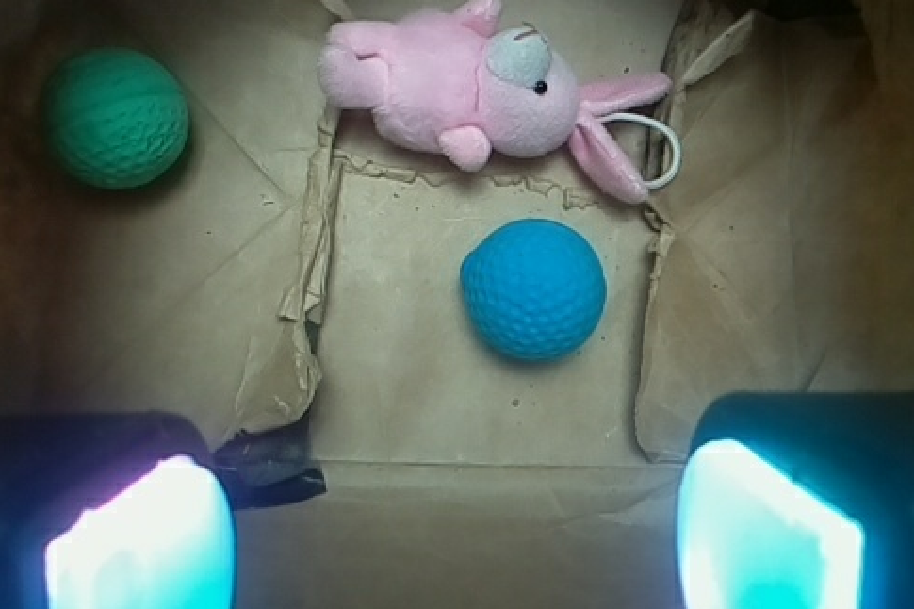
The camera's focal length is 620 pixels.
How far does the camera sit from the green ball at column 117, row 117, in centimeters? 17.0 centimeters
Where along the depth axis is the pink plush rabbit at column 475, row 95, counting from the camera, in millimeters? 180 millimeters
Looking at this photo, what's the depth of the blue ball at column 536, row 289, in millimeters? 174 millimeters
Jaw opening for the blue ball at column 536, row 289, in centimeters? 4.2 centimeters
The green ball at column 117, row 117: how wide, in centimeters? 3.9 centimeters
